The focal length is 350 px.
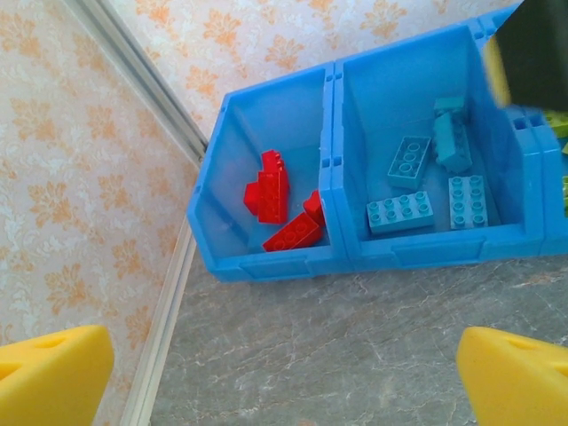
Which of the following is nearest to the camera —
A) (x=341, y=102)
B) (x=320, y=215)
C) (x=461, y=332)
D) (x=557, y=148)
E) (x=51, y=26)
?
(x=557, y=148)

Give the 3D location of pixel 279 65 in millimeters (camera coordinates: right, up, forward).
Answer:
(-1, 225, 527)

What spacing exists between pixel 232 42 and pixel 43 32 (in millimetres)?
236

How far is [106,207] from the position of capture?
1.498 feet

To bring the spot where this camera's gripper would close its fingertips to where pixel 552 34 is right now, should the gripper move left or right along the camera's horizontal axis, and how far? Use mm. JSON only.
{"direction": "right", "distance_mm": 113}

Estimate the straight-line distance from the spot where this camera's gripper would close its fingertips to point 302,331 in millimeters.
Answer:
273

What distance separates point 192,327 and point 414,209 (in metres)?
0.28

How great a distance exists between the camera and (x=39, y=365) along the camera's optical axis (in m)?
0.07

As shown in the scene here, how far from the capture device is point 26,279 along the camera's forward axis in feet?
1.15

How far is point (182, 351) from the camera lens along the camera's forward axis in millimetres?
394

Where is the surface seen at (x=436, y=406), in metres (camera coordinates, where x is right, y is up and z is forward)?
(0.124, -0.152, 0.273)

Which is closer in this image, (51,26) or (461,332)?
(461,332)

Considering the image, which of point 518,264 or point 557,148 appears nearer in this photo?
point 557,148

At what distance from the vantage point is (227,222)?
1.337 ft

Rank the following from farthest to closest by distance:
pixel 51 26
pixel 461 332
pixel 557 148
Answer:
pixel 51 26 > pixel 461 332 > pixel 557 148

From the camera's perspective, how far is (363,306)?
0.34 metres

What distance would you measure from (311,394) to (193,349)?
0.15 m

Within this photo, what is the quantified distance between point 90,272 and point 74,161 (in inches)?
5.39

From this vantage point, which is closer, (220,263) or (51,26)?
(220,263)

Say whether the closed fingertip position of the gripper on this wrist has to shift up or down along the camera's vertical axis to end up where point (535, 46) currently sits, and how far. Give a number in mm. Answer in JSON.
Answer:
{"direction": "up", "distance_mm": 109}

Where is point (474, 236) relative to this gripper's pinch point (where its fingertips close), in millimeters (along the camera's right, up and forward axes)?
(158, 16, 190)

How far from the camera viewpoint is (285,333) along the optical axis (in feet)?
1.18

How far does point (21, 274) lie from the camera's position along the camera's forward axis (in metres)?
0.35

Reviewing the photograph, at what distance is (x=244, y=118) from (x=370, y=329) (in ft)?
1.04

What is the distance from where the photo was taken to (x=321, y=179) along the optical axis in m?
0.31

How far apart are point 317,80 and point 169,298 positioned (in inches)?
13.27

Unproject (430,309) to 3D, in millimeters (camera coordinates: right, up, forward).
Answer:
(138, -87, 317)
